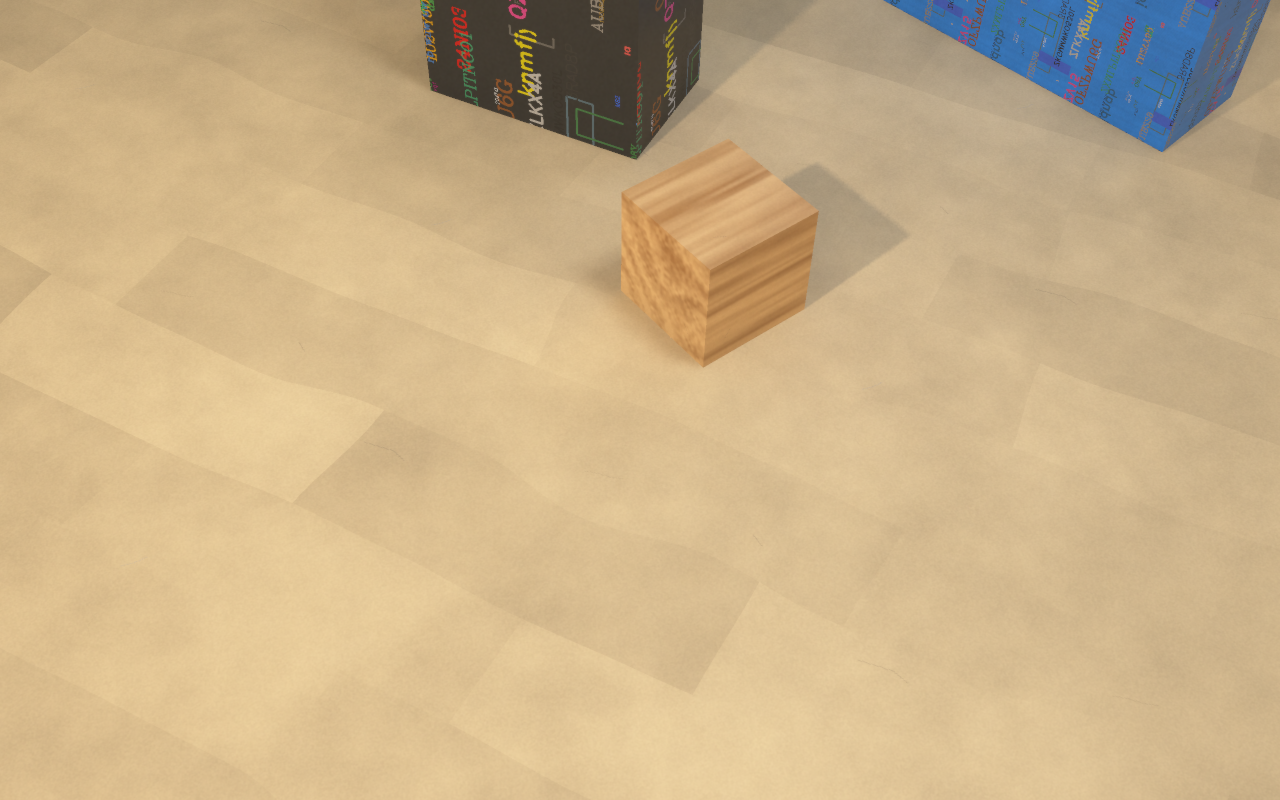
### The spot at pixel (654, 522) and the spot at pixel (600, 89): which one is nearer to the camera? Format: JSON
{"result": "spot at pixel (654, 522)"}

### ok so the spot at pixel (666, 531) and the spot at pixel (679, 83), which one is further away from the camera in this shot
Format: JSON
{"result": "spot at pixel (679, 83)"}

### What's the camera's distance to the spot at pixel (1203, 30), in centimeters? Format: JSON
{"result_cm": 56.1}

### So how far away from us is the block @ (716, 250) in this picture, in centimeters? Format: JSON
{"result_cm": 49.1}

